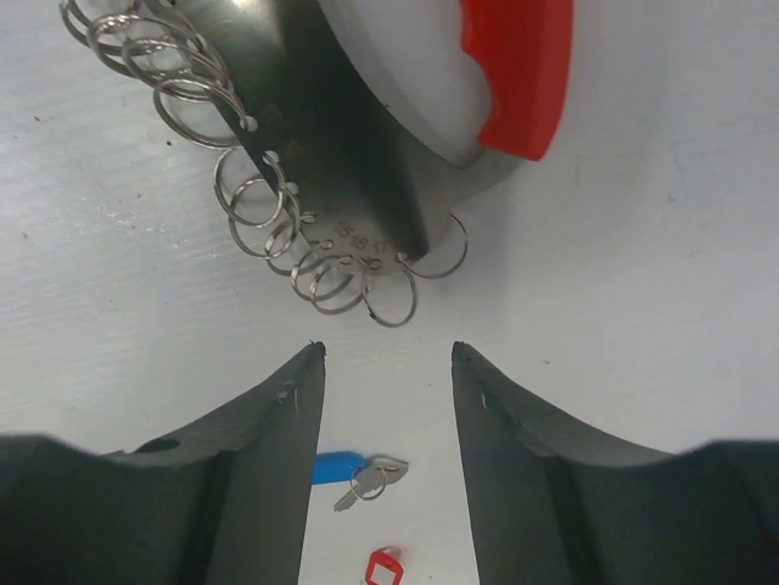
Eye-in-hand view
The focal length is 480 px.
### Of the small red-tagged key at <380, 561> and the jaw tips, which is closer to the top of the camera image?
the jaw tips

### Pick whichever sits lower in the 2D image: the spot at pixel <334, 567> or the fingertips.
the spot at pixel <334, 567>

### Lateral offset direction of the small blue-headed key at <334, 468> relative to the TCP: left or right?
left

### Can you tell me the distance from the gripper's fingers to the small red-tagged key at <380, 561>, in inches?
7.9

